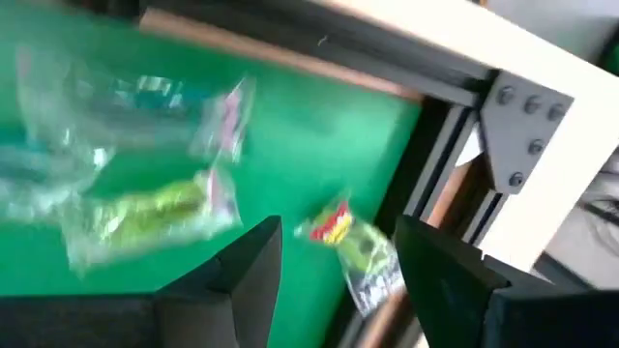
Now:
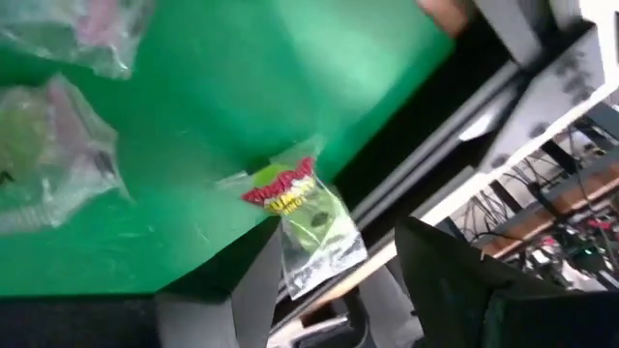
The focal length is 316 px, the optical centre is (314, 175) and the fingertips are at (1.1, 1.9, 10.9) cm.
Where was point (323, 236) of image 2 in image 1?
[370, 257]
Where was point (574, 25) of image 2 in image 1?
[488, 74]
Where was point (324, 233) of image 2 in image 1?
[370, 255]
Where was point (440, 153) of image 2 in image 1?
[446, 177]
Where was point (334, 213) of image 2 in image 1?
[374, 241]
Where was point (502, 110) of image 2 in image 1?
[479, 136]
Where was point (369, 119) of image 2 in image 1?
[382, 169]
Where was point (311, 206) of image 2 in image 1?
[355, 236]
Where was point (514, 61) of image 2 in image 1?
[461, 105]
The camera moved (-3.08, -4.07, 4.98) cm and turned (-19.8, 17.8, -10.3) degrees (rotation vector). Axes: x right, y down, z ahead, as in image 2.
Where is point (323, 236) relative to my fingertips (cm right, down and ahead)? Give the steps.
Match in image 1: (370, 257)
Lens distortion: small
Without the rotation = (370, 257) rotated by (19.8, -17.8, 10.3) degrees = (265, 145)
Shift in y = 145 - 236 = -91 px
Pixels from centre = 145 - 175 = -30 px
Depth = (focal length × move down - pixels from centre × move ahead) / shift = (316 × (-4.07) - (-30) × 4.98) / (-91) = (-1286.12 - (-149.4)) / (-91) = -1136.72 / (-91) = 12.5 cm
Right of the camera = (x - centre x) × depth / focal length = (323 - 314) × 12.5 / 316 = 0.4 cm
Down from the camera = (y - centre y) × depth / focal length = (236 - 175) × 12.5 / 316 = 2.4 cm
Offset = (right, down, depth) - fingertips = (0.4, 2.4, 12.5) - (1.1, 1.9, 10.9) = (-0.7, 0.5, 1.6) cm
Would the fingertips close on that exact spot? maybe
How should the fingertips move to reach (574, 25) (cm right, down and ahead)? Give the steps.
Match in image 1: (488, 74)
Lens distortion: small
Without the rotation = (488, 74) rotated by (19.8, -17.8, 10.3) degrees = (417, -15)
Shift in x = 417 - 574 = -157 px
Pixels from centre = 417 - 314 = 103 px
Depth = (focal length × move right - pixels from centre × move ahead) / shift = (316 × (-3.08) - 103 × 4.98) / (-157) = (-973.28 - 512.94) / (-157) = -1486.22 / (-157) = 9.5 cm
Right of the camera = (x - centre x) × depth / focal length = (574 - 314) × 9.5 / 316 = 7.8 cm
Down from the camera = (y - centre y) × depth / focal length = (25 - 175) × 9.5 / 316 = -4.5 cm
Offset = (right, down, depth) - fingertips = (7.8, -4.5, 9.5) - (1.1, 1.9, 10.9) = (6.7, -6.4, -1.4) cm
Would the fingertips close on that exact spot? no
